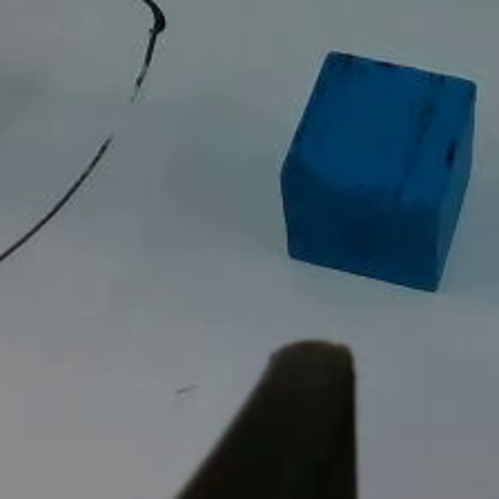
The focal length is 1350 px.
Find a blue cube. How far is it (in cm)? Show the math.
Position in the image: (382, 170)
Opposite edges: (352, 272), (401, 66)
Size in the image = sqrt((401 - 352)^2 + (272 - 66)^2) = 212 px
True size ≈ 6.6 cm
Distance from the camera = focal length * true size / size in the image = 1350 * 6.6 / 212 = 42.0 cm
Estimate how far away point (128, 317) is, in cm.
41.9
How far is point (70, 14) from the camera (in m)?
0.50
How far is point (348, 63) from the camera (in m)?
0.42
